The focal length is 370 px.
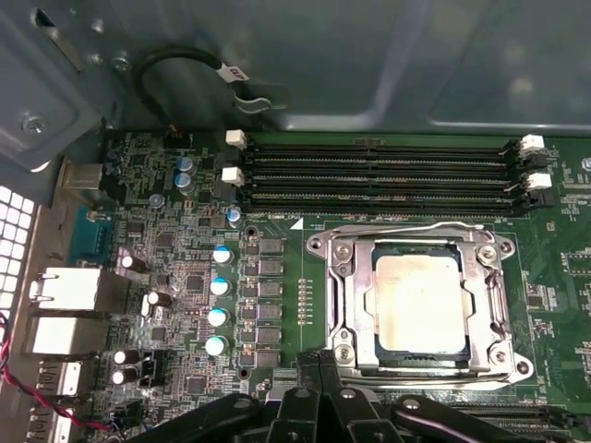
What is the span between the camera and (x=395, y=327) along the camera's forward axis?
0.534ft

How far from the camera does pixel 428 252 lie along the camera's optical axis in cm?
17.5

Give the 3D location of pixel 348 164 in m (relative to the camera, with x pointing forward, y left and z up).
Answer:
(0.189, -0.028, 0.031)

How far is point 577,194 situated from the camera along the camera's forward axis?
0.620 feet

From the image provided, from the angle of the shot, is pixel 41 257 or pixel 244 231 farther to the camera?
pixel 244 231

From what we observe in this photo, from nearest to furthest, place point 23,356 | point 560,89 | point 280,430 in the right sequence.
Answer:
point 280,430 < point 23,356 < point 560,89

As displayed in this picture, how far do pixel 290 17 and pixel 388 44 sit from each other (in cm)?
4.0

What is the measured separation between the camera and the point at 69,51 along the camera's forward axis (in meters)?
0.12

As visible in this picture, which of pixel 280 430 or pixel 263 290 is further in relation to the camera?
pixel 263 290

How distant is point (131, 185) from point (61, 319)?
75mm

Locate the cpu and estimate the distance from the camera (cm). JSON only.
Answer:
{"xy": [417, 303], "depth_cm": 16.5}

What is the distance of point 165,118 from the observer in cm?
17.9

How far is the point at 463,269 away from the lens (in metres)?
0.17

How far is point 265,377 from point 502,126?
17.5 cm

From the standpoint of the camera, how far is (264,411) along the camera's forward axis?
104 millimetres

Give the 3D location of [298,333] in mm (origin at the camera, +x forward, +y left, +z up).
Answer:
(169, -2, -50)

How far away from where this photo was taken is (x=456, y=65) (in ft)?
0.50

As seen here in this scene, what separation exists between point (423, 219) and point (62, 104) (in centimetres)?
16.2
